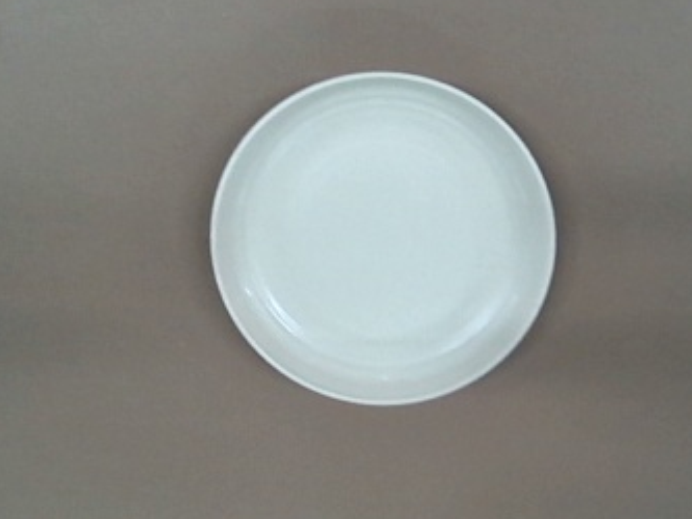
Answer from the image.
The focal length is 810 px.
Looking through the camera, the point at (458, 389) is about 51.1 centimetres away.
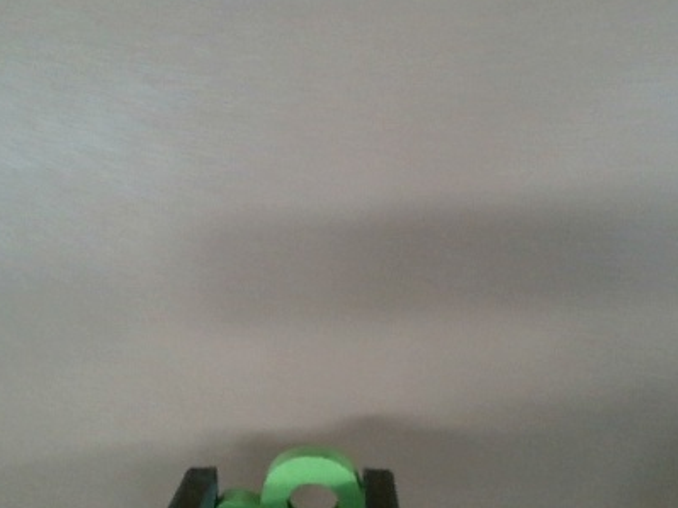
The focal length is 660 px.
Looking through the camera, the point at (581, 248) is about 18.8 centimetres away.
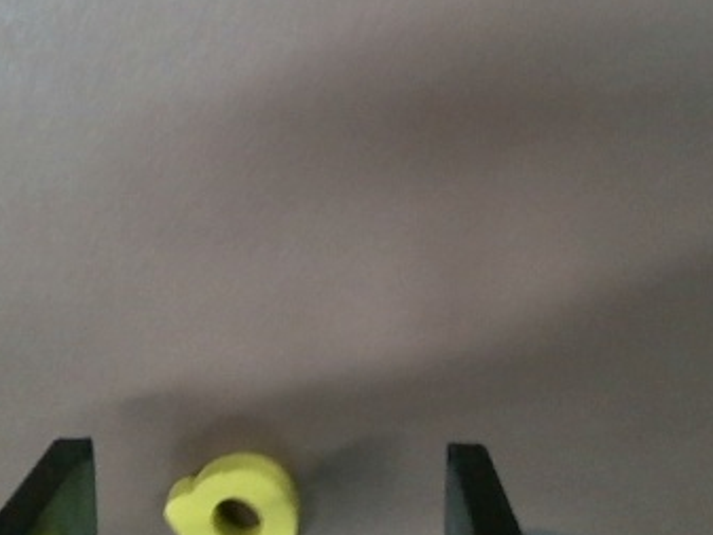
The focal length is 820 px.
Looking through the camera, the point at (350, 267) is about 17.1 centimetres away.
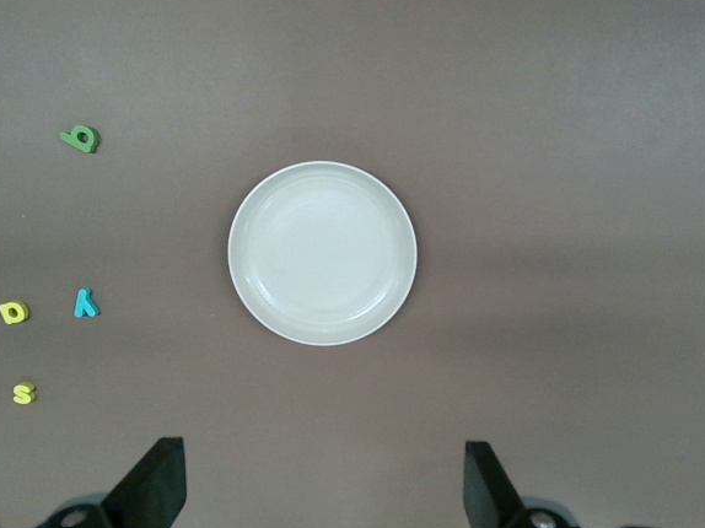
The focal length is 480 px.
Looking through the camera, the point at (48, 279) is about 53.4 centimetres away.
